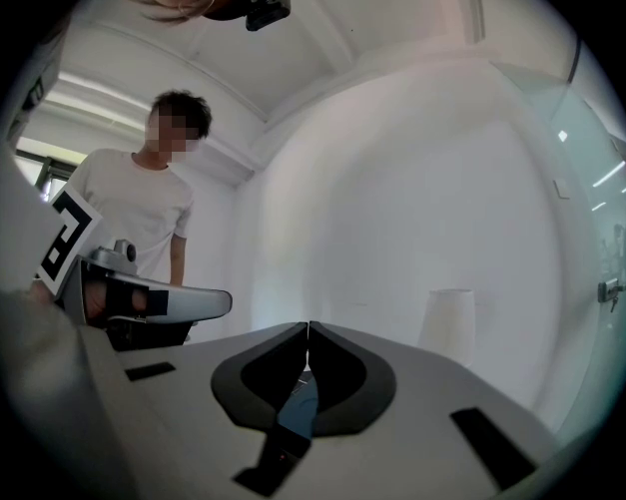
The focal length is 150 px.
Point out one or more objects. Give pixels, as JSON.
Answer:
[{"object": "bluish strip", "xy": [297, 406]}]

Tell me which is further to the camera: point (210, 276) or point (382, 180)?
point (210, 276)

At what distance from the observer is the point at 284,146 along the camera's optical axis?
1097 mm

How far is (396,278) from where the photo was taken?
1.781 feet

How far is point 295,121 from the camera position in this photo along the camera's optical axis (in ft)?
3.571

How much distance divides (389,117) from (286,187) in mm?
776

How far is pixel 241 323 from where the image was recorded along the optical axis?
1.076 metres

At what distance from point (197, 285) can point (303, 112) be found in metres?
1.810

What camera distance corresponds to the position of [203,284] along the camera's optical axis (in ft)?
3.863

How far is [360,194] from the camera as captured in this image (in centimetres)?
67.5

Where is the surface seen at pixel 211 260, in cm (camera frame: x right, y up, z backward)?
(-95.5, -10.4, -125.6)

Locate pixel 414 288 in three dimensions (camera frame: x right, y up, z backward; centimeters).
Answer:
(38.4, -14.7, -49.8)

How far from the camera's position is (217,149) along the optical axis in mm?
958

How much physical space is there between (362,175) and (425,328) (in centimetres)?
68.5

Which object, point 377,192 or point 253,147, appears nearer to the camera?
point 377,192

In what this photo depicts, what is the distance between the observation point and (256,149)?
4.565 feet

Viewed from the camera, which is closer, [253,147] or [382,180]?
[382,180]

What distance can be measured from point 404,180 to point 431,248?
1.025 feet
